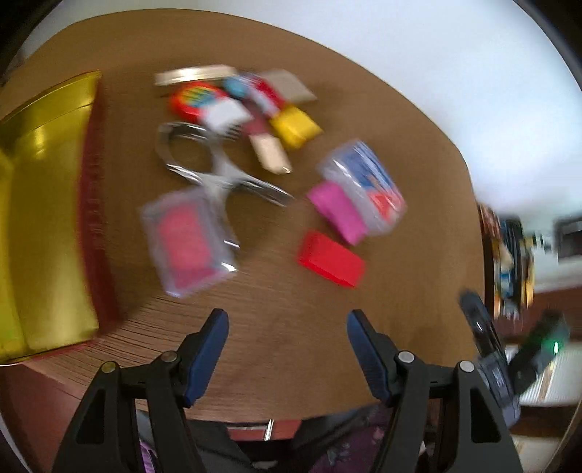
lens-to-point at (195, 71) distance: 16 cm
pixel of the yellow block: (294, 125)
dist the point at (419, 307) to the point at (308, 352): 17 cm
